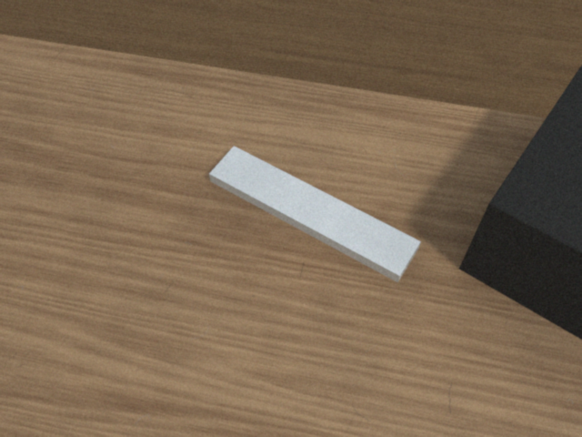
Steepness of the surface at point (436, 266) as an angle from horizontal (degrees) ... 0
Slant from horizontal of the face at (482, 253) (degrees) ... 90
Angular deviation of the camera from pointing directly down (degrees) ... 33
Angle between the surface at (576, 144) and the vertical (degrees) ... 90
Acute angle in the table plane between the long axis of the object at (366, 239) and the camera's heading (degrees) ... 57
